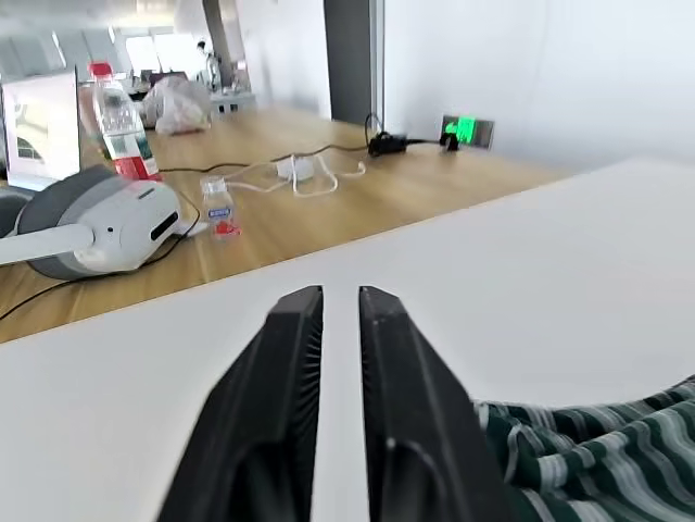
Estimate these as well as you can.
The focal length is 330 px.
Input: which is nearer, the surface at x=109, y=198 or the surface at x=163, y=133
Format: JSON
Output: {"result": "surface at x=109, y=198"}
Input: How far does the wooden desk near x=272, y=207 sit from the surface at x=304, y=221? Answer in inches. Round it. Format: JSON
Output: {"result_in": 3}
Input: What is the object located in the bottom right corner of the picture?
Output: It is a crumpled dark green cloth with pale stripes.
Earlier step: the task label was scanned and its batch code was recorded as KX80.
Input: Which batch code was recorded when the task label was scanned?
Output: Batch code KX80.
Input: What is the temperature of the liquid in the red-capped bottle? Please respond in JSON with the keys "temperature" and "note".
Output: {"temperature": null, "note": "The temperature cannot be determined from the photo."}
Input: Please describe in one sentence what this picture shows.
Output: A black two-fingered gripper is held over a white surface with a striped cloth at its right, while a wooden desk behind it holds bottles, cables, a headset-like device and a laptop.
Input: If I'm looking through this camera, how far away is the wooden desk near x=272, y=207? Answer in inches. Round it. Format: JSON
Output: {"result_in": 22}
